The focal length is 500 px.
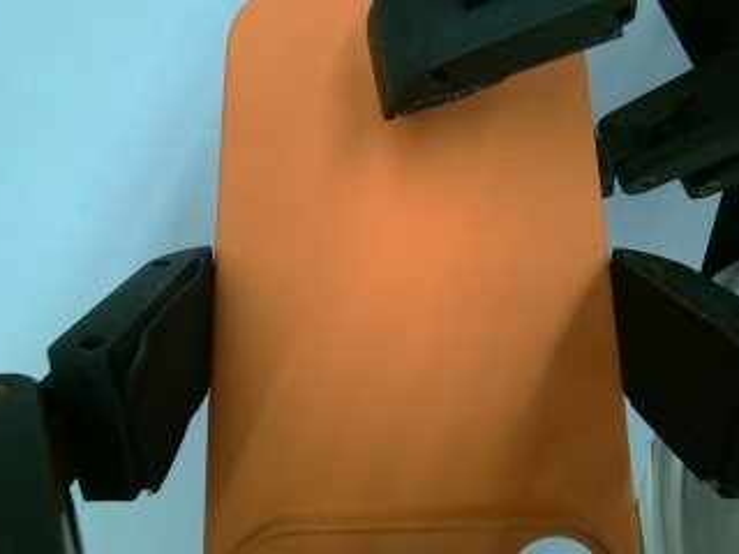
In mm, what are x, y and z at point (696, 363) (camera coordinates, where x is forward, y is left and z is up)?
(70, -46, -12)

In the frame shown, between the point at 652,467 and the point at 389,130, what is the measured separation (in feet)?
0.845

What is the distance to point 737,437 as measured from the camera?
64 millimetres

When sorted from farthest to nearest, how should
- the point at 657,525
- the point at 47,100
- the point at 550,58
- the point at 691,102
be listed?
the point at 657,525, the point at 47,100, the point at 691,102, the point at 550,58

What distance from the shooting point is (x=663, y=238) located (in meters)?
0.228

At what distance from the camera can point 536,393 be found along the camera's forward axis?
0.081 metres

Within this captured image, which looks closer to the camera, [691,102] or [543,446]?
[543,446]

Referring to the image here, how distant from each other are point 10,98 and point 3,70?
13mm

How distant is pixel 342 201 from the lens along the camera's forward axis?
0.281 ft

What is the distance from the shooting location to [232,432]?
0.079m

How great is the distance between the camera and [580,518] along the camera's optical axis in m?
0.080

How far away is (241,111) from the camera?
9.0 centimetres

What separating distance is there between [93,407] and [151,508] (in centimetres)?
15.4

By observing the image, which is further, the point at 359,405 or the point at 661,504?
the point at 661,504

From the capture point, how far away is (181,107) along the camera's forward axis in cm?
22.0

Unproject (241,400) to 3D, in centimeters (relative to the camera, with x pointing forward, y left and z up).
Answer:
(8.0, 2.0, -2.0)

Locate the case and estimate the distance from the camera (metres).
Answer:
(409,287), 0.083 metres

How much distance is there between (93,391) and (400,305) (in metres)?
0.046
